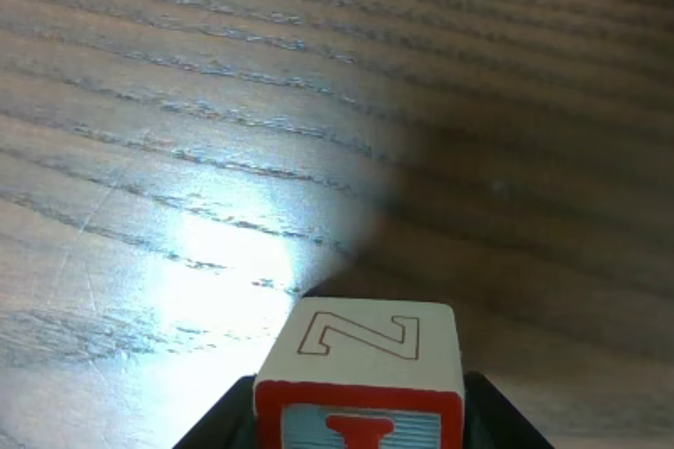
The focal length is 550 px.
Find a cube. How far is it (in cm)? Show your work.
Location: (360, 378)
Endpoints: (255, 410), (463, 410)
Apparent span = 463 - 255 = 208 px
True span ≈ 3.0 cm
Distance from the camera = focal length * true span / apparent span = 550 * 3.0 / 208 = 7.9 cm
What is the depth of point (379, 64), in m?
0.095
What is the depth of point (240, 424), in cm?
7.8
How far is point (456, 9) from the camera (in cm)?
9.2
